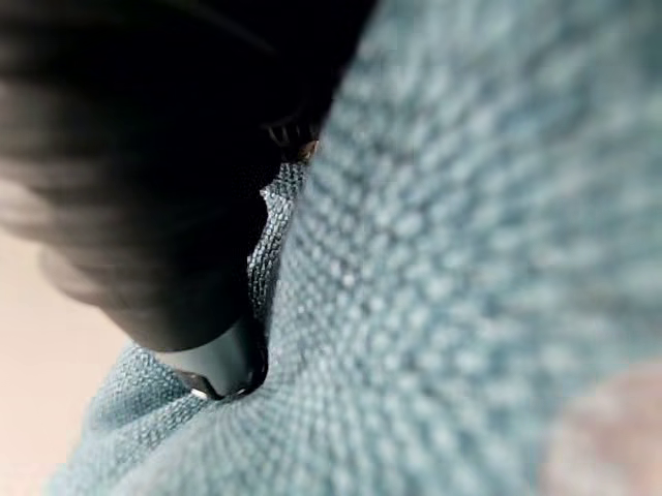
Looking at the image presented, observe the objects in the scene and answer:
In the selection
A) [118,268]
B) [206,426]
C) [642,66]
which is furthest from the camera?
[206,426]

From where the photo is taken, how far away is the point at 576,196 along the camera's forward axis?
3.7 cm

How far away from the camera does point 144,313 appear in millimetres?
67

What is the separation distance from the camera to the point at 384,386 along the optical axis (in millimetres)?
51

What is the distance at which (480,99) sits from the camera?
1.68 inches

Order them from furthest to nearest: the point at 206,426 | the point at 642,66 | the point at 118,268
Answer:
the point at 206,426 → the point at 118,268 → the point at 642,66

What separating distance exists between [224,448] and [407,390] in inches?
1.75

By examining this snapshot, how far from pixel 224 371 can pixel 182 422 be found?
0.023 m

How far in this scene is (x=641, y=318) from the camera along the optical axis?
3.4 cm

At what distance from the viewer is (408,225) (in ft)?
0.166

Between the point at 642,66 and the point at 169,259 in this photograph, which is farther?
the point at 169,259

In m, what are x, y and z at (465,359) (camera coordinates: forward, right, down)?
(0.044, 0.020, 0.014)

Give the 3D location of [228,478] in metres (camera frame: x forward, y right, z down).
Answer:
(0.061, -0.018, 0.043)

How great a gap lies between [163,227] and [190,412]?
0.197ft

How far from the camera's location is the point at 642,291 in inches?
1.35

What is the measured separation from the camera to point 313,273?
0.066 meters

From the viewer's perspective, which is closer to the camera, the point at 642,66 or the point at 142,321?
the point at 642,66

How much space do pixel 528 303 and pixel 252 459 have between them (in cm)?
5.7

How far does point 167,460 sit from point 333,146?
85 mm

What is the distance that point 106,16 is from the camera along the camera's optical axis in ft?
0.121

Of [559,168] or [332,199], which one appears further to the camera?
[332,199]

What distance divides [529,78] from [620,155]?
1.4 centimetres

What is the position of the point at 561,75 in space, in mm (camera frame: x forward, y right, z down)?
(36, 28, -22)
